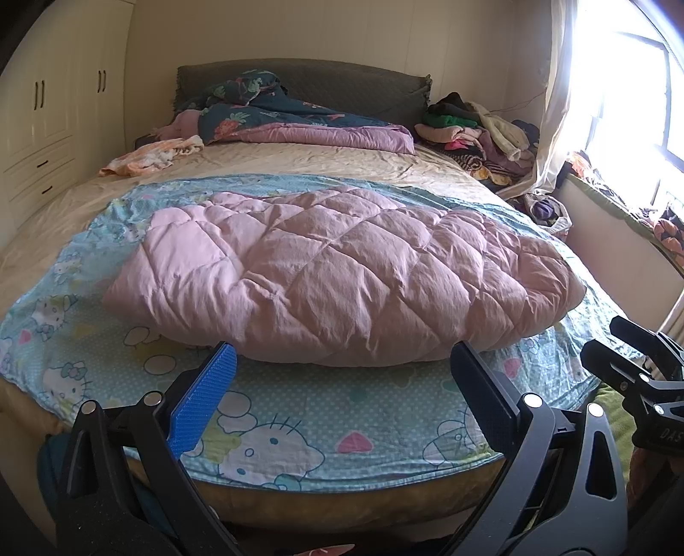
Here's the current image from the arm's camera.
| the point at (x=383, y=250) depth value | 0.236m |
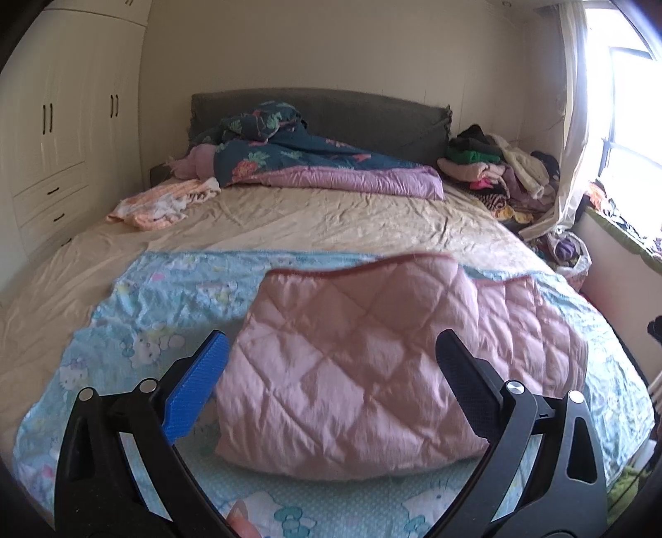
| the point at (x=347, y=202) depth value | 1.067m |
